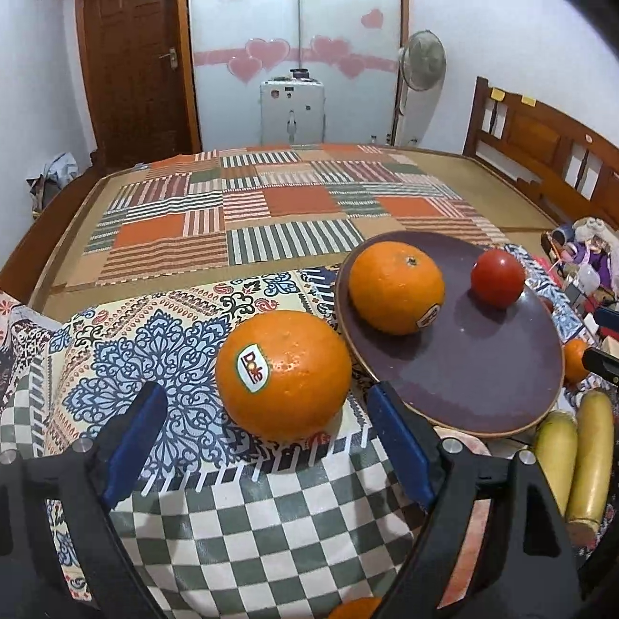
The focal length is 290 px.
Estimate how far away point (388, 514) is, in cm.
11.2
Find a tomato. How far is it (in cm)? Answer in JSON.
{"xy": [499, 276], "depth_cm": 17.0}
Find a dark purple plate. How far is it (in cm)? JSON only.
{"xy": [483, 370], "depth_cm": 15.5}
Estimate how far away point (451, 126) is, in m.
1.299
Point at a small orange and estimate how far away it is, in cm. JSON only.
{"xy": [282, 368], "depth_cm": 11.7}
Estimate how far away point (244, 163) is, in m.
0.943
